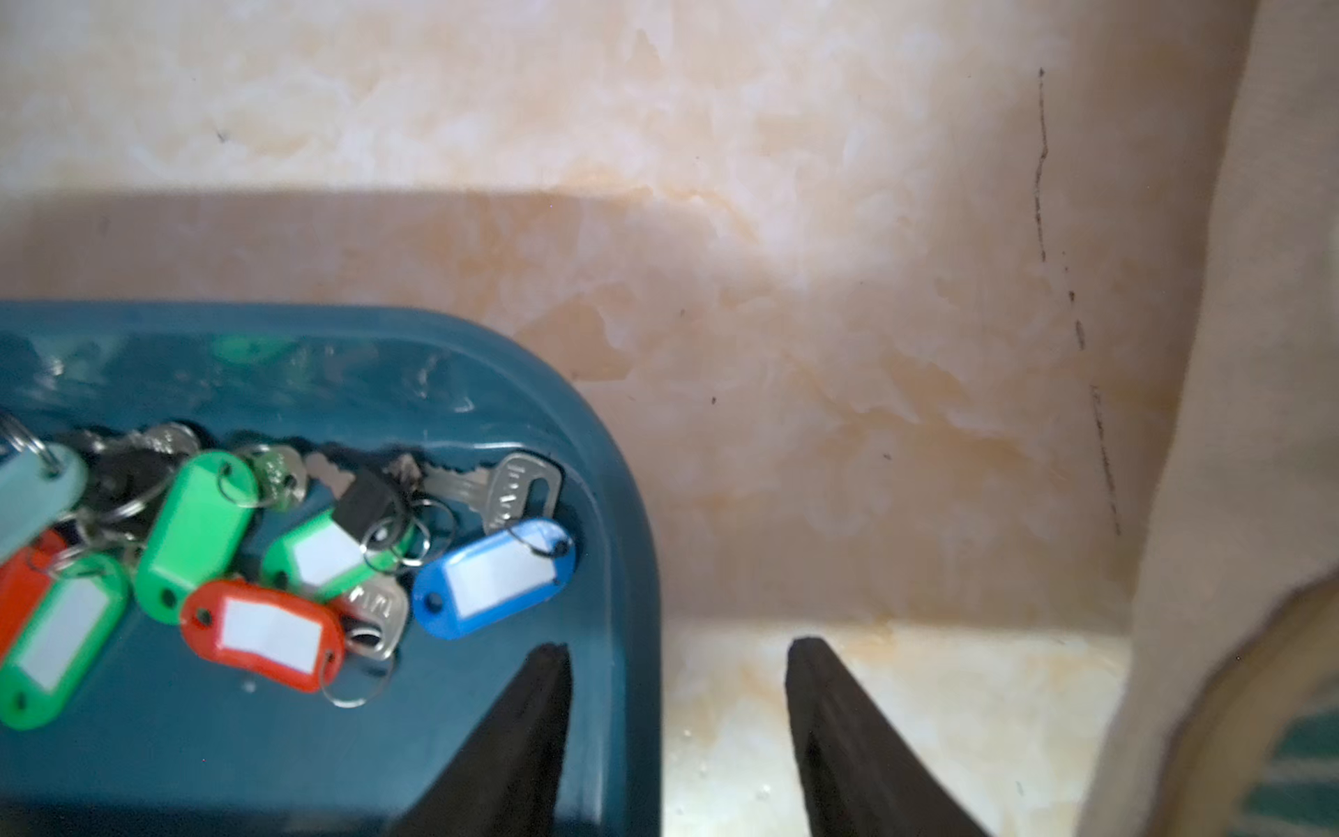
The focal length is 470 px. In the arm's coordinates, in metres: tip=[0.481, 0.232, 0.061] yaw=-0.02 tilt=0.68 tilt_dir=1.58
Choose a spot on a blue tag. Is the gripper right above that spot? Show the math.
Blue tag: pixel (504, 573)
Spot straight below the gripper: (679, 632)
Gap right in the picture ≈ -0.050 m
Gap up in the picture ≈ 0.015 m
Picture right, in the arm's axes = (cos(yaw), sin(yaw)) = (cos(-0.02), sin(-0.02)) = (1.000, -0.020)
Picture up, in the arm's axes = (-sin(yaw), cos(yaw)) = (0.020, 1.000)
Move = gap right × picture right + gap up × picture up = -0.050 × (1.000, -0.020) + 0.015 × (0.020, 1.000) = (-0.050, 0.016) m
New position = tip + move = (0.481, 0.232) + (-0.050, 0.016) = (0.431, 0.248) m
Distance to move = √((-0.050)² + 0.016²) = 0.052 m
Lined up (within 0.02 m)? 0.052 ≥ 0.02, so no
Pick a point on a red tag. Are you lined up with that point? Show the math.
Red tag: pixel (267, 632)
Spot straight below the gripper: (679, 632)
Gap right in the picture ≈ -0.116 m
Gap up in the picture ≈ 0.000 m
Picture right, in the arm's axes = (cos(yaw), sin(yaw)) = (cos(-0.02), sin(-0.02)) = (1.000, -0.020)
Picture up, in the arm's axes = (-sin(yaw), cos(yaw)) = (0.020, 1.000)
Move = gap right × picture right + gap up × picture up = -0.116 × (1.000, -0.020) + 0.000 × (0.020, 1.000) = (-0.116, 0.002) m
New position = tip + move = (0.481, 0.232) + (-0.116, 0.002) = (0.365, 0.234) m
Distance to move = √((-0.116)² + 0.002²) = 0.116 m
Lined up (within 0.02 m)? 0.116 ≥ 0.02, so no
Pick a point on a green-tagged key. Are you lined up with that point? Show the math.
Green-tagged key: pixel (206, 513)
Spot straight below the gripper: (679, 632)
Gap right in the picture ≈ -0.135 m
Gap up in the picture ≈ 0.030 m
Picture right, in the arm's axes = (cos(yaw), sin(yaw)) = (cos(-0.02), sin(-0.02)) = (1.000, -0.020)
Picture up, in the arm's axes = (-sin(yaw), cos(yaw)) = (0.020, 1.000)
Move = gap right × picture right + gap up × picture up = -0.135 × (1.000, -0.020) + 0.030 × (0.020, 1.000) = (-0.134, 0.033) m
New position = tip + move = (0.481, 0.232) + (-0.134, 0.033) = (0.347, 0.265) m
Distance to move = √((-0.134)² + 0.033²) = 0.138 m
Lined up (within 0.02 m)? 0.138 ≥ 0.02, so no
